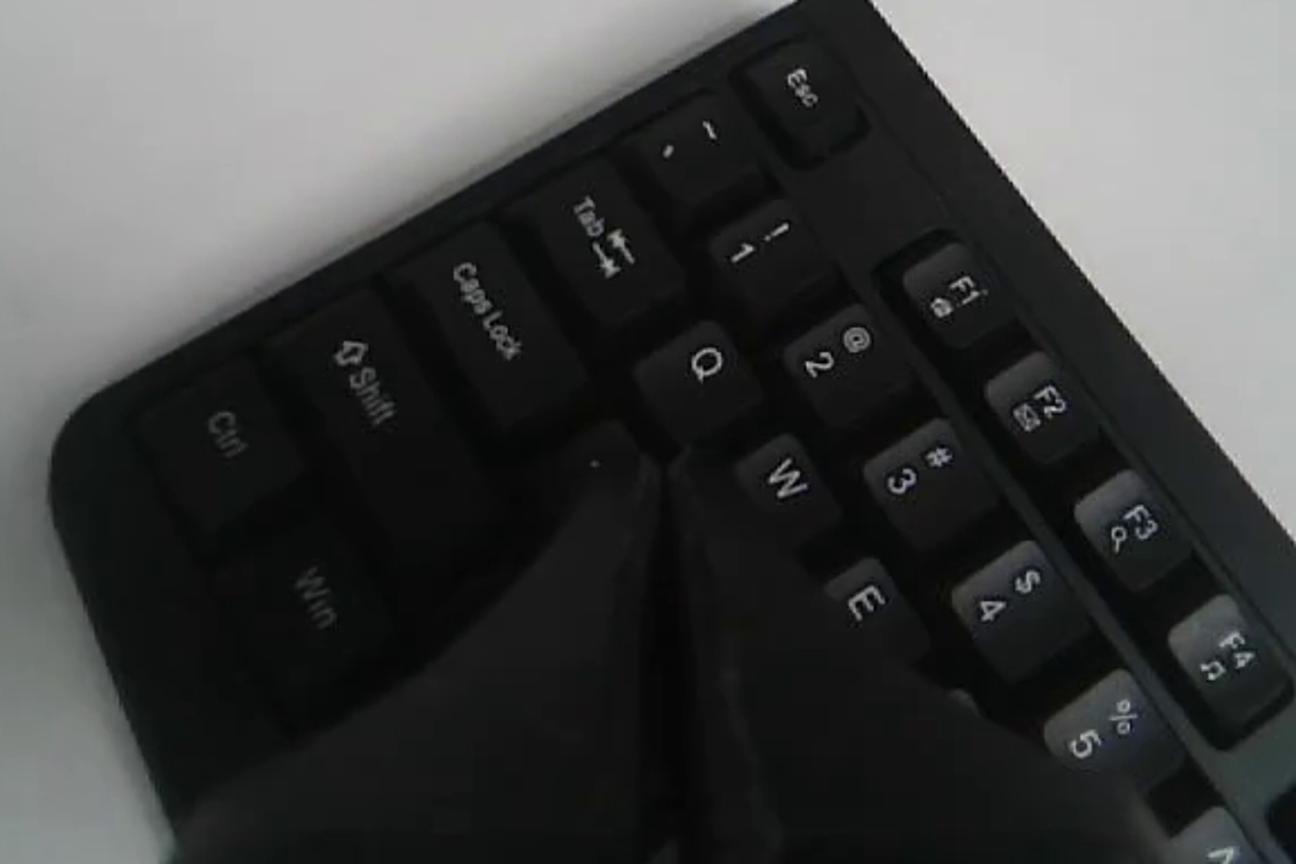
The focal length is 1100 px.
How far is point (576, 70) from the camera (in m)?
0.189
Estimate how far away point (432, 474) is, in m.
0.147
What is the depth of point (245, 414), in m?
0.150
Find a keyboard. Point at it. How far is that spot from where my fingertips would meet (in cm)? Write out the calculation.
Where the fingertips would meet: pixel (662, 592), depth ≈ 12.0 cm
Keyboard: pixel (771, 263), depth ≈ 15.8 cm
Forward = object depth - fingertip depth = 15.8 - 12.0 = 3.8 cm
Right of the fingertips ≈ 1.6 cm
Down from the fingertips ≈ -3.6 cm
Straight-line distance = √(forward² + right² + down²) = √(3.8² + 1.6² + (-3.6)²) = 5.5 cm
